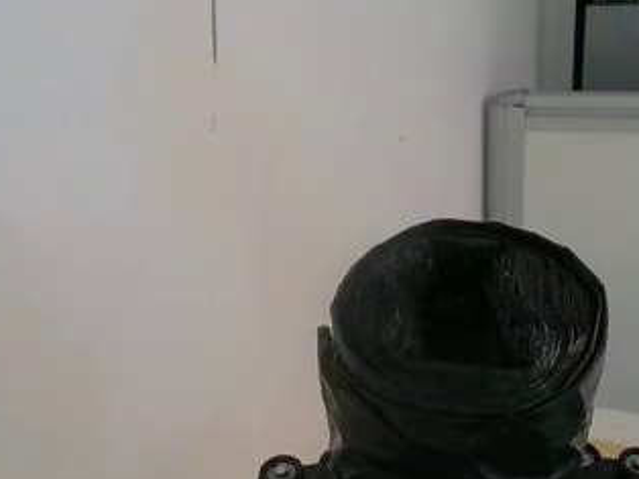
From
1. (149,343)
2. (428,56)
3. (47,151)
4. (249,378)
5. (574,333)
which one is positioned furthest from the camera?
(428,56)

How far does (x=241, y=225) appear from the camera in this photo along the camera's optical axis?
1.216 feet

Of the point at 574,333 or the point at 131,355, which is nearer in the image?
the point at 574,333

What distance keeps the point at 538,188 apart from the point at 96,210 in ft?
1.925

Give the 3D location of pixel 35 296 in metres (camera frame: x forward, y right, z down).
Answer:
(0.260, -0.086, 0.018)

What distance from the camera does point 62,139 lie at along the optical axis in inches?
10.23

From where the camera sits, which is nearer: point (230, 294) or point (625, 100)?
point (230, 294)

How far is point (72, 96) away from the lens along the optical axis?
261 mm

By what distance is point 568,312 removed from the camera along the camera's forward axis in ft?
0.424

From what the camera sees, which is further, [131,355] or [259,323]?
[259,323]

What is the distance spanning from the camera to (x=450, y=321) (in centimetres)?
13.7

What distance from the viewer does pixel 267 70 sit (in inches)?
14.68

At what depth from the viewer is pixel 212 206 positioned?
13.57 inches

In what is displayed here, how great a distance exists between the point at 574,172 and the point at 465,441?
2.295ft

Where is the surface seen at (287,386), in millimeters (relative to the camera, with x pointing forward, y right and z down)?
(436, -16, 79)

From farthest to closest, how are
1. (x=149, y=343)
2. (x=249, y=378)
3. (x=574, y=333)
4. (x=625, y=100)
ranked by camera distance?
(x=625, y=100), (x=249, y=378), (x=149, y=343), (x=574, y=333)

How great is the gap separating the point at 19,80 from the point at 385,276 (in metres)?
0.151

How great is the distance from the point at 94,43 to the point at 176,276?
99 mm

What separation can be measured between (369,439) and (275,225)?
0.281 m

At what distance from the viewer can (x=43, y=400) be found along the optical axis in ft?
0.888

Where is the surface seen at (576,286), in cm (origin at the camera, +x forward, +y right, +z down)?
(13.0, 4.3, 0.8)

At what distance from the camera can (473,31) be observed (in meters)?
0.710

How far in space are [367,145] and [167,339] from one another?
8.49 inches
